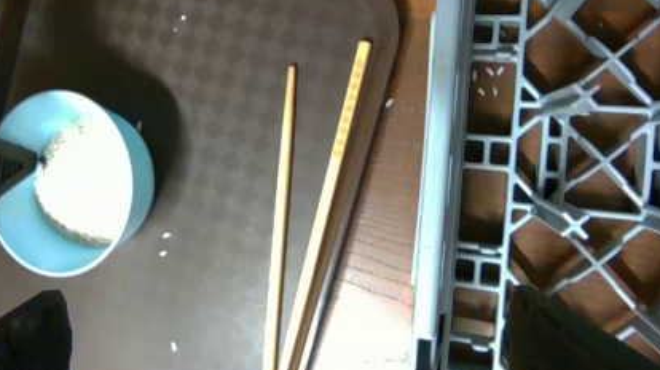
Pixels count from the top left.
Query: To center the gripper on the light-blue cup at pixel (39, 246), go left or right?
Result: Left
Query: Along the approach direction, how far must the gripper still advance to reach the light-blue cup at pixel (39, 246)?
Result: 0.230 metres
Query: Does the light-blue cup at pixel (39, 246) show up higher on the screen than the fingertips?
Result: Yes
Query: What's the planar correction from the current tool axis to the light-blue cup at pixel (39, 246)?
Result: Left 0.181 metres, down 0.148 metres
